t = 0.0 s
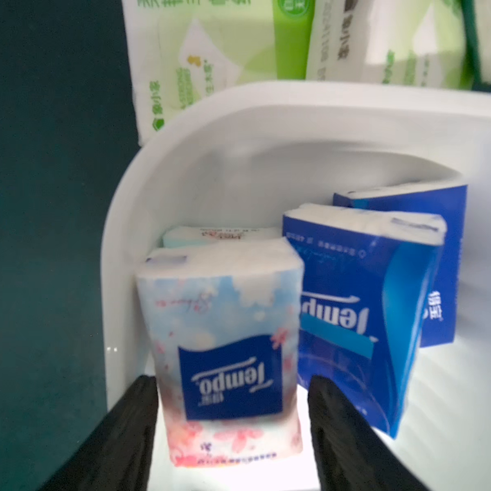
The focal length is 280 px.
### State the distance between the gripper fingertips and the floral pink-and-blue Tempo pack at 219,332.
Around 26 millimeters.

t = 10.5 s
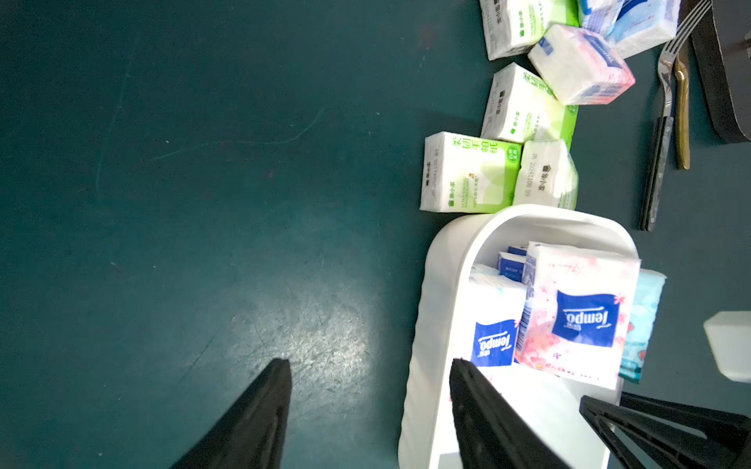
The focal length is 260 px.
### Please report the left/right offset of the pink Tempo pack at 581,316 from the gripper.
Right by 134 millimeters.

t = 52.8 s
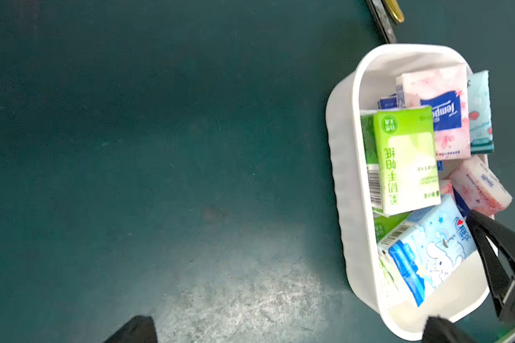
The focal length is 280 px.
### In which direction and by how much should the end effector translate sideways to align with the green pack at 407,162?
Right by 86 millimeters.

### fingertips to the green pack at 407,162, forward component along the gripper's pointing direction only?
Around 130 millimeters.

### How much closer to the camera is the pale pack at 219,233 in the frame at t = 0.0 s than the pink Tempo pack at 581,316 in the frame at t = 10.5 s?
58 millimeters.

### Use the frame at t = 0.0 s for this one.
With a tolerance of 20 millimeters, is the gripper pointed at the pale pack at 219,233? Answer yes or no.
No.

